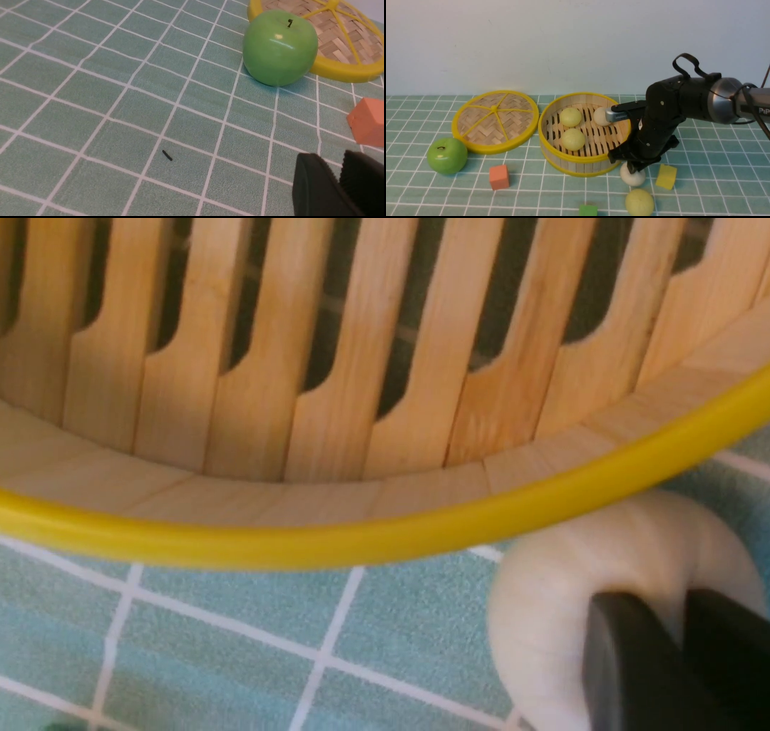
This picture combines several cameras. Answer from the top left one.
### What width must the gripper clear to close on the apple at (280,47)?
roughly 0.076 meters

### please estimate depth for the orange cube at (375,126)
roughly 0.293 meters

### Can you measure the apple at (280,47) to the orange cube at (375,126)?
roughly 0.120 meters

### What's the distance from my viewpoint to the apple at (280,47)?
roughly 0.290 meters

